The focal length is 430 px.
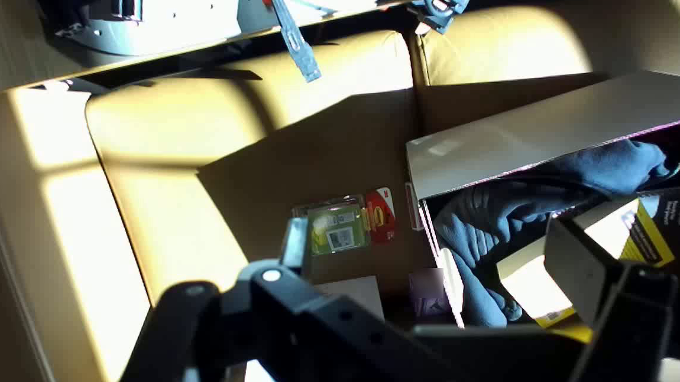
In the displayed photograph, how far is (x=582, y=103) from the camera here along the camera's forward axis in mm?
616

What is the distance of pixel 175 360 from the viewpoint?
3.36 inches

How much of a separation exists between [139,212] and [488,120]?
2.067 feet

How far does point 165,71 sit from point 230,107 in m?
0.165

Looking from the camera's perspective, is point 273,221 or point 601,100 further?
point 273,221

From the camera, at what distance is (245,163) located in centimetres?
76.6

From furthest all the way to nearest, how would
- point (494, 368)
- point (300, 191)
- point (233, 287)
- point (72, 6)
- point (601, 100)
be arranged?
point (300, 191)
point (601, 100)
point (72, 6)
point (233, 287)
point (494, 368)

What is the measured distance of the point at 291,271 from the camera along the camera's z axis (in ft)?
0.404

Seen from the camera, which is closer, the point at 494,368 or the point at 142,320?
the point at 494,368

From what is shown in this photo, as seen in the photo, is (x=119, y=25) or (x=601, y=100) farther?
(x=601, y=100)

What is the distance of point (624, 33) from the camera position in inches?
26.31

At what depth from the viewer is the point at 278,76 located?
0.749 meters

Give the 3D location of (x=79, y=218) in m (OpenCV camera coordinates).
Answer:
(-0.412, 0.043, 0.698)

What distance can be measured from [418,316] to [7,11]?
0.721 metres

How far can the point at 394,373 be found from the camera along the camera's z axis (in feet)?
0.240

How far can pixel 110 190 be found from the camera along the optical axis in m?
0.790

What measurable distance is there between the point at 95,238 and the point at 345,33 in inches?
22.01

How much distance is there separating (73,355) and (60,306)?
0.237 feet

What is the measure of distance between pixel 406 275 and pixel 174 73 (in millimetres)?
563

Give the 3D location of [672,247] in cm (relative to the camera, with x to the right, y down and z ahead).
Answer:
(49.5, 8.5, 63.3)

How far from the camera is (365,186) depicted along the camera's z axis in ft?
2.511

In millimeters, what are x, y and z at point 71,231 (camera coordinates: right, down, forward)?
(-410, 63, 675)

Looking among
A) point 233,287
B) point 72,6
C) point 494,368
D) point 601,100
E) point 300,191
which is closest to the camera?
point 494,368
